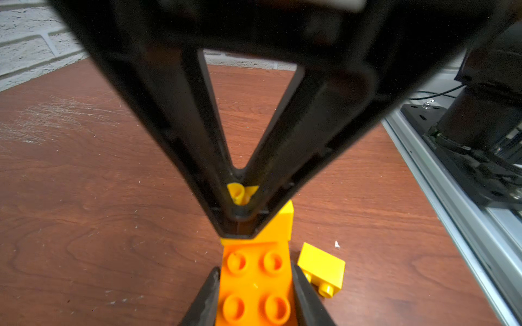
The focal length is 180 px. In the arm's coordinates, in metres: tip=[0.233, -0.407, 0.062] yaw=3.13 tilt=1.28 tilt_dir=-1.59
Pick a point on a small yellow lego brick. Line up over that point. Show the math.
Small yellow lego brick: pixel (321, 266)
Spot straight below the gripper: (257, 271)
Gap right in the image ≈ 0.046 m
Gap up in the image ≈ 0.015 m
Image right, in the arm's axes = (cos(yaw), sin(yaw)) = (cos(3.13), sin(3.13)) = (-1.000, 0.012)
Image up, in the arm's axes = (-sin(yaw), cos(yaw)) = (-0.012, -1.000)
Move = gap right · image right + gap up · image up = 0.046 · (-1.000, 0.012) + 0.015 · (-0.012, -1.000) = (-0.046, -0.014) m
New position = tip + move = (0.233, -0.407) + (-0.046, -0.014) = (0.187, -0.421) m
Length of the move = √((-0.046)² + (-0.014)²) = 0.048 m
Lined up before moving (within 0.02 m)? 0.048 ≥ 0.02, so no
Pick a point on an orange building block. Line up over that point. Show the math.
Orange building block: pixel (256, 291)
Spot straight below the gripper: (257, 271)
Gap right in the image ≈ -0.001 m
Gap up in the image ≈ -0.010 m
Image right, in the arm's axes = (cos(yaw), sin(yaw)) = (cos(3.13), sin(3.13)) = (-1.000, 0.012)
Image up, in the arm's axes = (-sin(yaw), cos(yaw)) = (-0.012, -1.000)
Move = gap right · image right + gap up · image up = -0.001 · (-1.000, 0.012) + (-0.010) · (-0.012, -1.000) = (0.001, 0.010) m
New position = tip + move = (0.233, -0.407) + (0.001, 0.010) = (0.234, -0.397) m
Length of the move = √(0.001² + 0.010²) = 0.010 m
Lined up before moving (within 0.02 m)? 0.010 < 0.02, so yes
